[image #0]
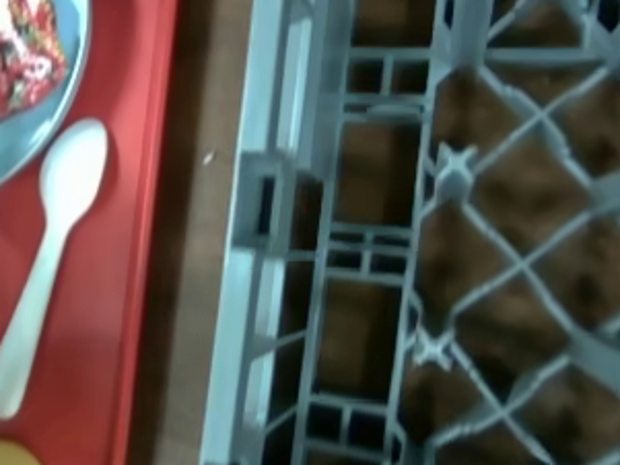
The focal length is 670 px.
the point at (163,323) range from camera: 30.9 cm
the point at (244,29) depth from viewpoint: 30.7 cm
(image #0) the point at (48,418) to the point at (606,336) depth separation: 5.9 cm
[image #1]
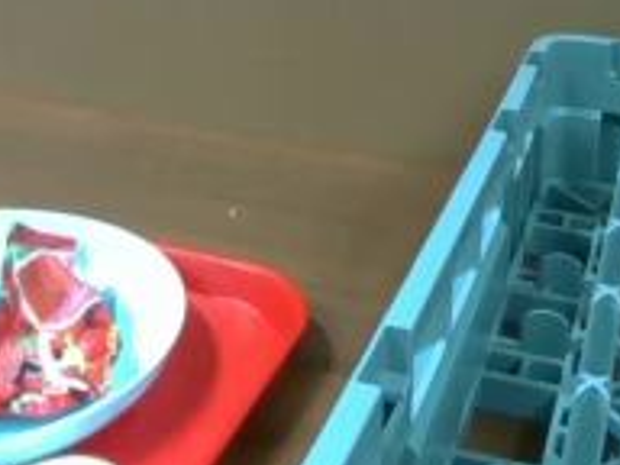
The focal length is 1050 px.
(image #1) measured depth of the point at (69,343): 44.6 cm
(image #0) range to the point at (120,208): 31.1 cm
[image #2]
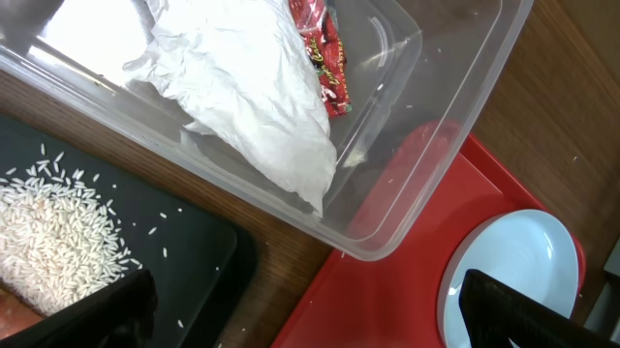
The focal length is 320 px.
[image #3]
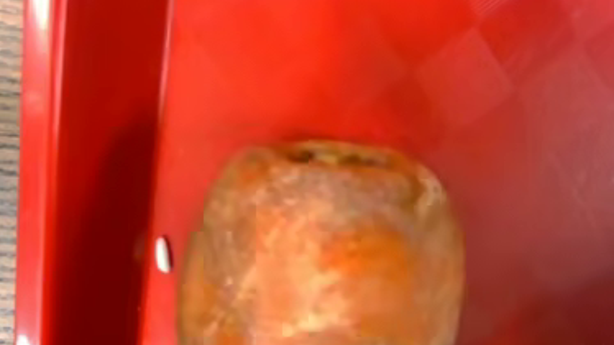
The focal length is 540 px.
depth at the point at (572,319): 10.0 cm
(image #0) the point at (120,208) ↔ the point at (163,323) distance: 5.9 cm
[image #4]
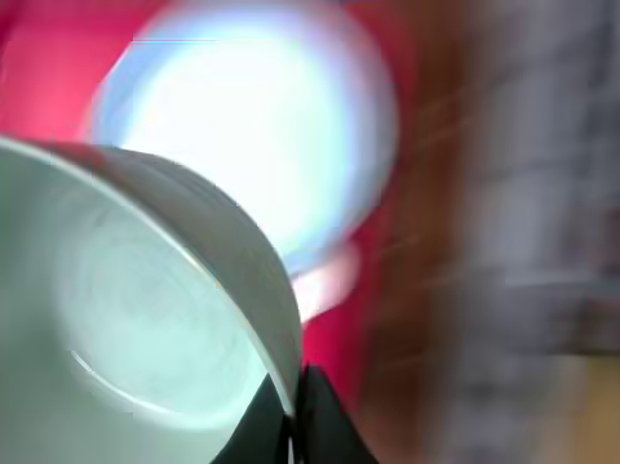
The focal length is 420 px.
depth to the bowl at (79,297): 13.2 cm
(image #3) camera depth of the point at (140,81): 8.3 cm
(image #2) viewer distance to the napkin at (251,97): 18.9 cm
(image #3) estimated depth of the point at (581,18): 9.0 cm
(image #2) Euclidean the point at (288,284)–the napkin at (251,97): 15.5 cm
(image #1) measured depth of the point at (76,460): 39.2 cm
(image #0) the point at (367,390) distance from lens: 28.9 cm
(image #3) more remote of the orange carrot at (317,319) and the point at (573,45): the point at (573,45)
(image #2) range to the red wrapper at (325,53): 22.9 cm
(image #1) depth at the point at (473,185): 38.3 cm
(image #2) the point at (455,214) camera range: 30.6 cm
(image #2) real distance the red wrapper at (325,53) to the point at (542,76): 25.4 cm
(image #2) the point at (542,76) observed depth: 32.7 cm
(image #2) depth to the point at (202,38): 18.1 cm
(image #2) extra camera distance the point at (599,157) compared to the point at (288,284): 11.1 cm
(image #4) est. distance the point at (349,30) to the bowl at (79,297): 22.7 cm
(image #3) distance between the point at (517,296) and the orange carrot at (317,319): 5.5 cm
